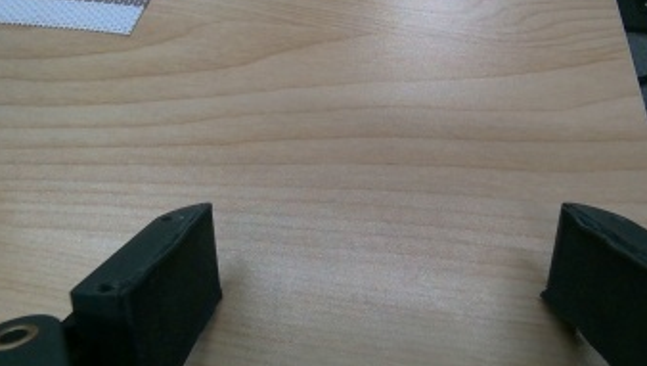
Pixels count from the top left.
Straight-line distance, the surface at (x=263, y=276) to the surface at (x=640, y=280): 8.0 cm.
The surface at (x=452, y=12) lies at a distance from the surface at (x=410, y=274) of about 10.3 cm.
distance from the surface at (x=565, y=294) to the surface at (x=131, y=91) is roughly 13.7 cm
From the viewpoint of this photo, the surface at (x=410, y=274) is 10.4 cm away.
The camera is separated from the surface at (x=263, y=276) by 10.6 cm.
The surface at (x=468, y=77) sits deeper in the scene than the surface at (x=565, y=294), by 5.6 cm.
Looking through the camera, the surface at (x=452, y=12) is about 15.4 cm away.
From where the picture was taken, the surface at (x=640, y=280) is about 6.3 cm away.
